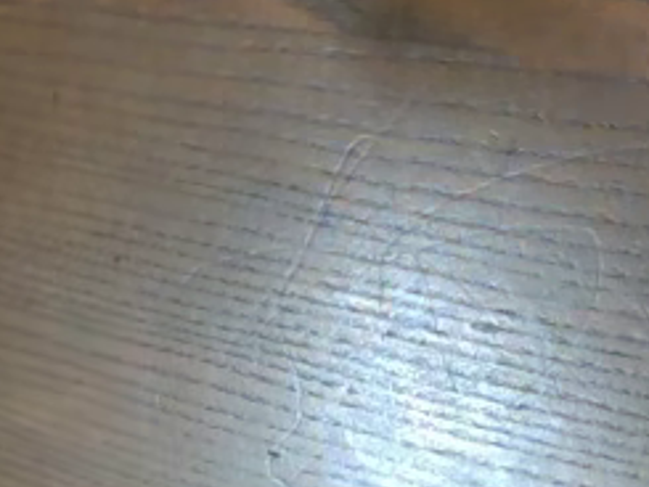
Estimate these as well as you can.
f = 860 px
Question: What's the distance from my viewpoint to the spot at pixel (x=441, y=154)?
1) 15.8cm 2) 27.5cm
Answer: 1) 15.8cm

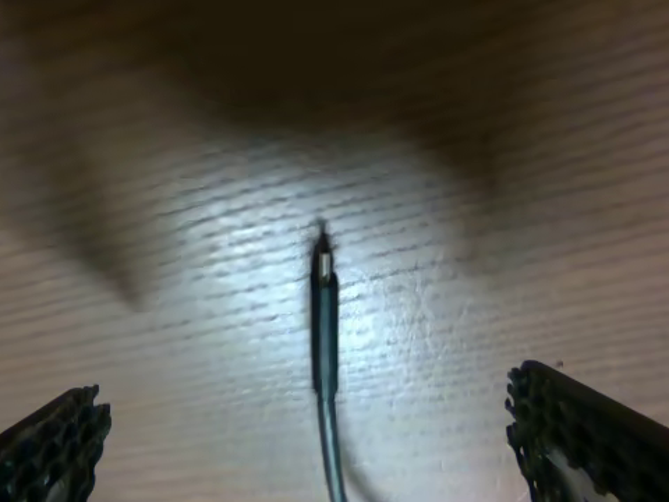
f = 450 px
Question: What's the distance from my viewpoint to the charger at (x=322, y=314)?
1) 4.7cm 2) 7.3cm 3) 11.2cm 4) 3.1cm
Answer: 3) 11.2cm

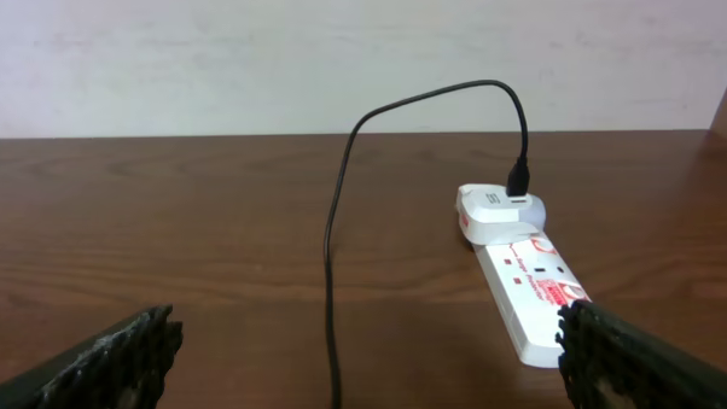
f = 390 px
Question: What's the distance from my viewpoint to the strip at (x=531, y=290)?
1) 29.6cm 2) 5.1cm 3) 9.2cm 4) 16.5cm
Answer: 1) 29.6cm

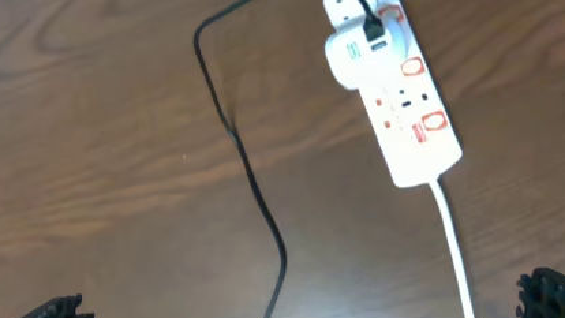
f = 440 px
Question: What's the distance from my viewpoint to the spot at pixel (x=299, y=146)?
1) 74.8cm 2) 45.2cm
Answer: 2) 45.2cm

